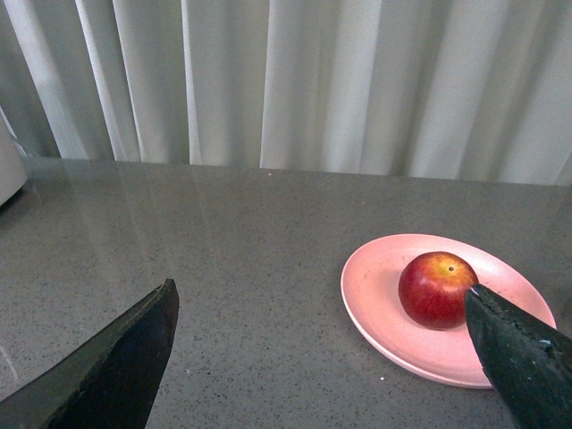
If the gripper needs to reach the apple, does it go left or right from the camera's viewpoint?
right
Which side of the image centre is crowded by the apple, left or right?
right
